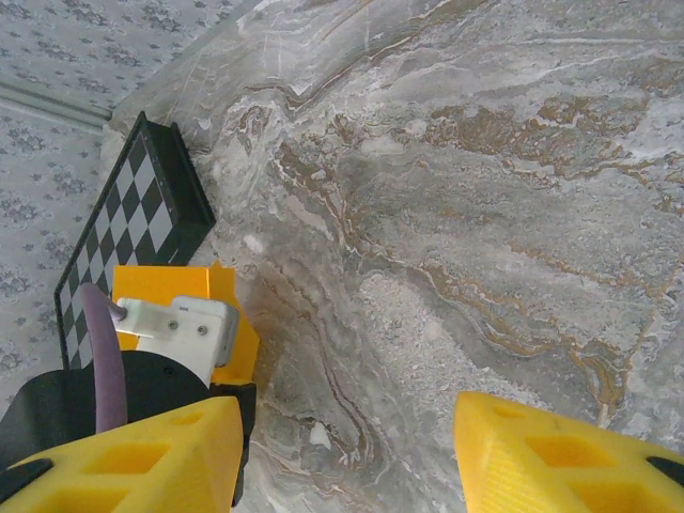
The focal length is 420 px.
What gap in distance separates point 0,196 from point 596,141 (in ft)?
2.52

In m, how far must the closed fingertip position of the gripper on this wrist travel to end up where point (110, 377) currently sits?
0.10

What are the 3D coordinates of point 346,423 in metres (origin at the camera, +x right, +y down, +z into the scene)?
(0.002, 0.119, 0.298)

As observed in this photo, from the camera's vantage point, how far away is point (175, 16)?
0.50m

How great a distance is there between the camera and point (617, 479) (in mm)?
58

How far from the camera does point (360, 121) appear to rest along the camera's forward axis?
318mm

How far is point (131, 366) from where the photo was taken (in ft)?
0.58

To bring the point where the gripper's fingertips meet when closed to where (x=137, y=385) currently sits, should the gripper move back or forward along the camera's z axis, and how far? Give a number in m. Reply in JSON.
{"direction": "forward", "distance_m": 0.075}

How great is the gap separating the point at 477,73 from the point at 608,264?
139 mm

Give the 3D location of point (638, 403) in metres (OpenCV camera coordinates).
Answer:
(0.135, 0.067, 0.188)

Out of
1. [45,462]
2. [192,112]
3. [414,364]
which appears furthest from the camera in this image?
[192,112]

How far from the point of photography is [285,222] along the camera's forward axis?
0.36 m

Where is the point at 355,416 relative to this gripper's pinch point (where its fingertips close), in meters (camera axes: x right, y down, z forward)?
(0.007, 0.077, 0.200)

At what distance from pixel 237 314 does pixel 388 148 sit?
157mm

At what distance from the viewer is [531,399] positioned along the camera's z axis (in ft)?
0.71

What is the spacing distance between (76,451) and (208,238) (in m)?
0.39

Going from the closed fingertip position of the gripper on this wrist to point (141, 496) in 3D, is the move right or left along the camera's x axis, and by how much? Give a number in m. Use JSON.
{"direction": "left", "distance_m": 0.028}

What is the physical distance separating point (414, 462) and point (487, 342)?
9.1cm

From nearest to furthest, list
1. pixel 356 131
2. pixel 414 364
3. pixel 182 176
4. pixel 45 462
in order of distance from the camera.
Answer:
pixel 45 462, pixel 414 364, pixel 356 131, pixel 182 176

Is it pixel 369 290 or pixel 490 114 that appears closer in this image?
pixel 490 114

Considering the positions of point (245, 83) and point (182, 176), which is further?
point (182, 176)

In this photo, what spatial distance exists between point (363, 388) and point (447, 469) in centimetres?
7.4

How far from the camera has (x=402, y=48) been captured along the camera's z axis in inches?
11.76

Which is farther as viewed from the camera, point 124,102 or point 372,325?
point 124,102

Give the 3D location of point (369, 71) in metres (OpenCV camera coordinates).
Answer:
(0.020, -0.142, 0.318)

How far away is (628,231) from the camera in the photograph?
19.7cm

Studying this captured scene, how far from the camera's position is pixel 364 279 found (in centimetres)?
30.0
